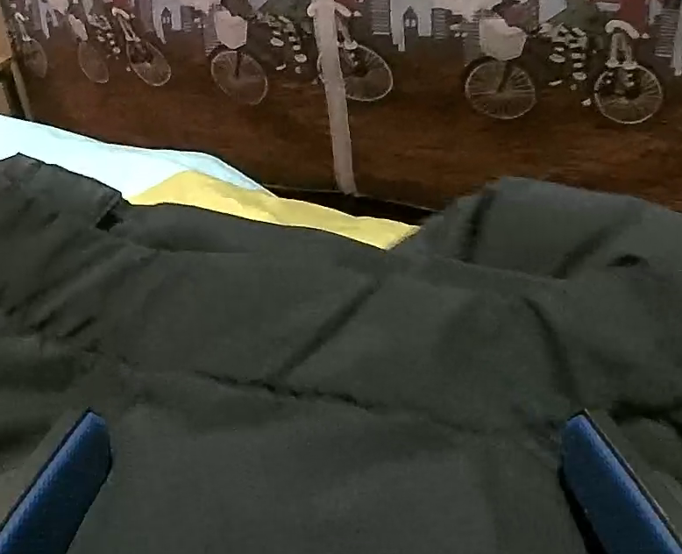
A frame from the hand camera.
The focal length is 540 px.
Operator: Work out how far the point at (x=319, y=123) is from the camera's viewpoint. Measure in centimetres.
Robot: about 76.5 cm
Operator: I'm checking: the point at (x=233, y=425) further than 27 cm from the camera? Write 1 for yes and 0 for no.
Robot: 0
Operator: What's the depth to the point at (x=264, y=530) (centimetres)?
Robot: about 9.2 cm
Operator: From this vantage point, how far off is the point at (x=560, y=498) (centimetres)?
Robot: about 10.0 cm
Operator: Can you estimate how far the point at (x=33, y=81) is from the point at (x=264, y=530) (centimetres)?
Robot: about 118.9 cm
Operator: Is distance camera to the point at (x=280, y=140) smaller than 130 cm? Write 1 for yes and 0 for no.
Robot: 1
